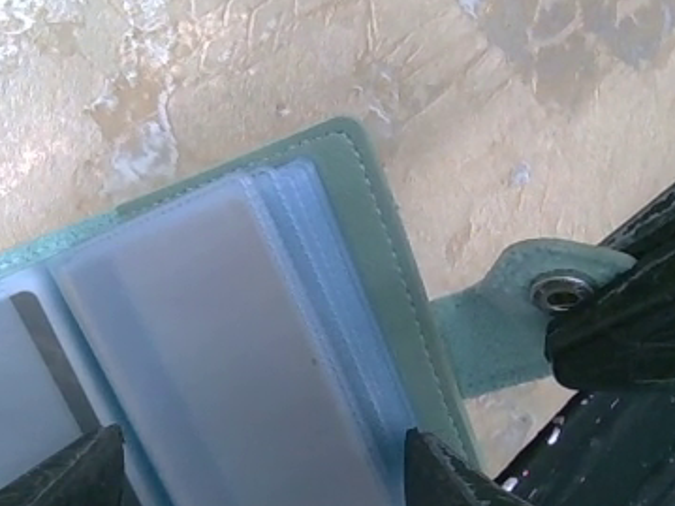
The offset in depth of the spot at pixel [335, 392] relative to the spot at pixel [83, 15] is -0.034 m.
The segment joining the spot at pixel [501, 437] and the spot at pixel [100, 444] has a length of 0.139 m.
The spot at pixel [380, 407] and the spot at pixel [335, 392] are 0.010 m apart.
